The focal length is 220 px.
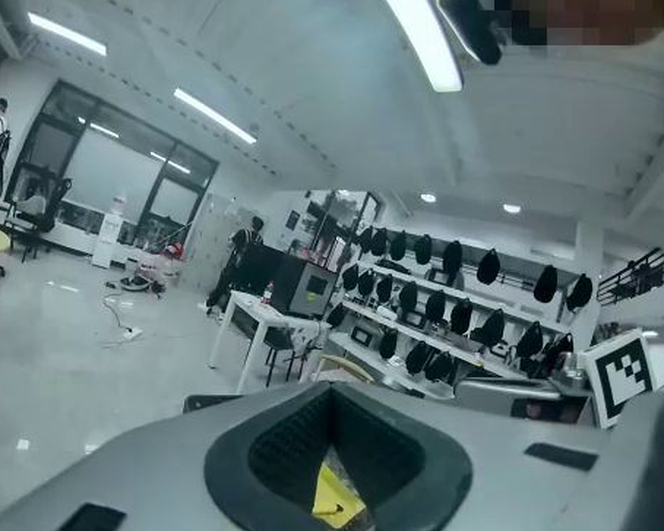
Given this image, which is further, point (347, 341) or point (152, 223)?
point (152, 223)

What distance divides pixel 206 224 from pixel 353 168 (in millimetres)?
2710

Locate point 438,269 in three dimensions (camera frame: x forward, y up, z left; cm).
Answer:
(184.7, -3.4, -93.9)

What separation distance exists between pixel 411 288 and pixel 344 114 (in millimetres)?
2013

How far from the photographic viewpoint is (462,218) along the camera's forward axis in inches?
249.96

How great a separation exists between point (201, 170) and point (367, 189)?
3.235 m

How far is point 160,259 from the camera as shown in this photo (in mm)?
3215

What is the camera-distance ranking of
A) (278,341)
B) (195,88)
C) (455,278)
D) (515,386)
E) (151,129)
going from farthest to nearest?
(151,129)
(195,88)
(278,341)
(455,278)
(515,386)

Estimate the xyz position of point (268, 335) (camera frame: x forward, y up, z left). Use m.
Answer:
(2.011, -0.680, 0.615)

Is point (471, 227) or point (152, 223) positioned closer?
point (152, 223)

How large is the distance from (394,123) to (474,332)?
2167mm

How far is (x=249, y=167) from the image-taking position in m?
4.346

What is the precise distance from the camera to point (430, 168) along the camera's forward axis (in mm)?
2548

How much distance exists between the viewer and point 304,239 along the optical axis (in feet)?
19.322

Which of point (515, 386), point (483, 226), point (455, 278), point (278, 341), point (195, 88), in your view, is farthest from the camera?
point (483, 226)

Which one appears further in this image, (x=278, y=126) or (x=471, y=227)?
(x=471, y=227)

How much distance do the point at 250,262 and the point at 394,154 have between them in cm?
216.6

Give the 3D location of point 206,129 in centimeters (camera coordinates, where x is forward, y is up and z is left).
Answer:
(340.7, 256.9, 230.0)

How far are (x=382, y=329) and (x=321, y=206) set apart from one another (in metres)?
4.992

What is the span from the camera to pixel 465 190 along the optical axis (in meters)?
2.382

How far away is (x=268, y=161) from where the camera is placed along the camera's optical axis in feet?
13.469

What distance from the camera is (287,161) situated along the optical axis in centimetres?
384.4

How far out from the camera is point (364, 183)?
10.911ft
